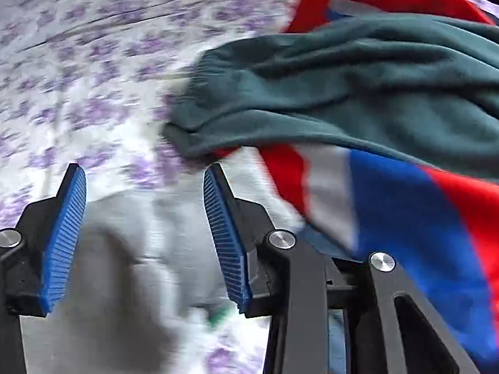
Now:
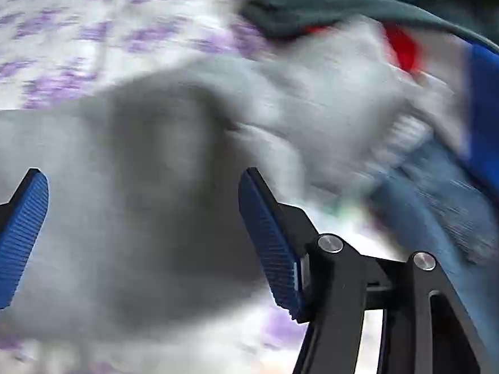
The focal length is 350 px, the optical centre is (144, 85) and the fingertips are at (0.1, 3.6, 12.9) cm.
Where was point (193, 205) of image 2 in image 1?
[113, 317]
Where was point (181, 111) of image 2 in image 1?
[98, 245]
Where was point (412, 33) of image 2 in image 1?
[300, 149]
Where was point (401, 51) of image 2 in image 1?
[290, 168]
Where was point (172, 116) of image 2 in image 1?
[92, 249]
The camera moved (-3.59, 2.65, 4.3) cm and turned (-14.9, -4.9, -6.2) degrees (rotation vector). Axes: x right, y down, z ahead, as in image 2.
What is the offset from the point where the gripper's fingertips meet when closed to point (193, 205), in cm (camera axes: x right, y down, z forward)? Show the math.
Match in image 1: (113, 317)
Lens distortion: too large to triangulate
Depth by eye ≈ 15.5 cm
Right of the camera ≈ 2.3 cm
Down from the camera ≈ 5.6 cm
Offset = (right, down, depth) - fingertips = (2.3, 5.6, 15.5) - (0.1, 3.6, 12.9) = (2.2, 2.0, 2.6) cm
Is that point where the fingertips would close? no
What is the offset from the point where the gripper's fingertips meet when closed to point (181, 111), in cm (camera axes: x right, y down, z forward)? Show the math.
Match in image 1: (98, 245)
Lens distortion: too large to triangulate
Depth by eye ≈ 16.9 cm
Right of the camera = (x - centre x) × depth / focal length = (181 - 144) × 16.9 / 350 = 1.8 cm
Down from the camera = (y - centre y) × depth / focal length = (111 - 85) × 16.9 / 350 = 1.3 cm
Offset = (right, down, depth) - fingertips = (1.8, 1.3, 16.9) - (0.1, 3.6, 12.9) = (1.7, -2.3, 4.0) cm
Is that point where the fingertips would close? no
